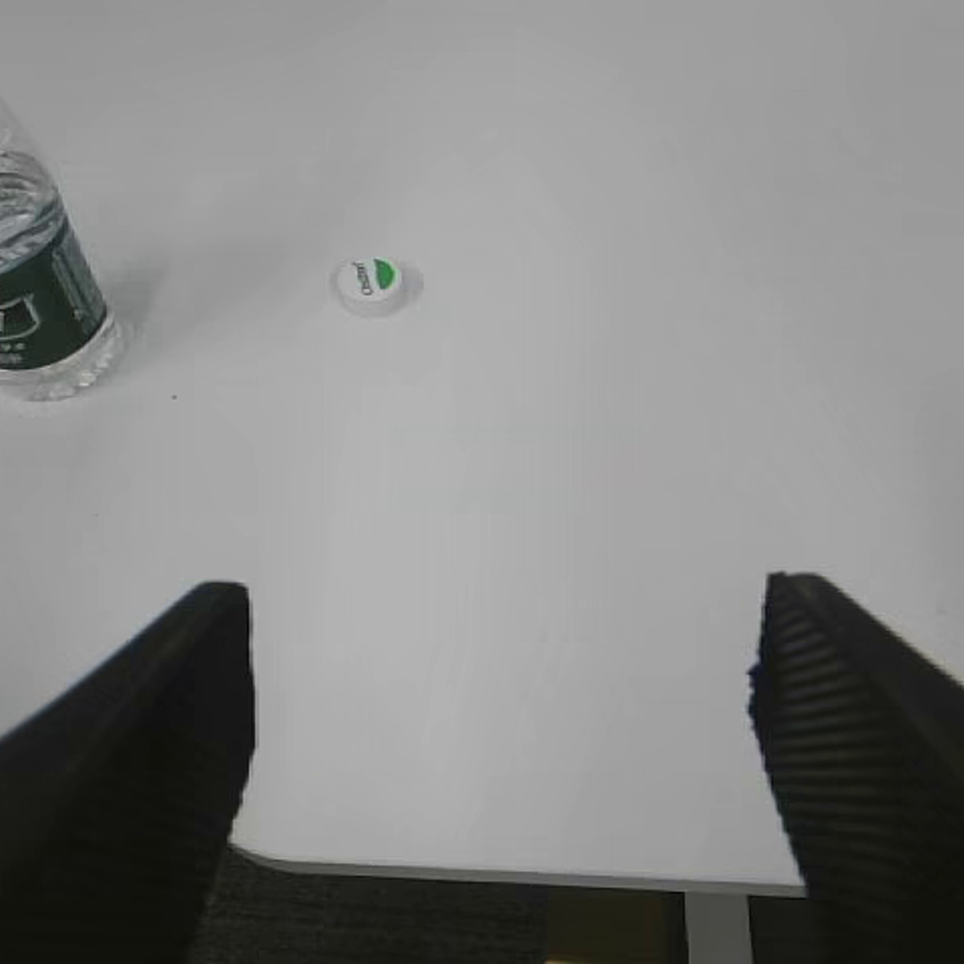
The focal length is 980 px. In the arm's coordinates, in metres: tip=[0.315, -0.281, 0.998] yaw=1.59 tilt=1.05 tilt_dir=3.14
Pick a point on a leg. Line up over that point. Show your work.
Leg: at (717, 924)
Where the gripper would land: (468, 962)
Offset right in the picture ~ 0.095 m
Offset up in the picture ~ 0.019 m
Picture right, in the arm's axes = (cos(yaw), sin(yaw)) = (cos(1.59), sin(1.59)) = (-0.019, 1.000)
Picture up, in the arm's axes = (-sin(yaw), cos(yaw)) = (-1.000, -0.019)
Move = offset right * picture right + offset up * picture up = 0.095 * (-0.019, 1.000) + 0.019 * (-1.000, -0.019) = (-0.021, 0.095) m
Target = tip + move = (0.315, -0.281) + (-0.021, 0.095) = (0.294, -0.186) m
Length of the move = sqrt((-0.021)**2 + 0.095**2) = 0.097 m
Lined up to begin with (within 0.02 m)? 0.097 >= 0.02, so no
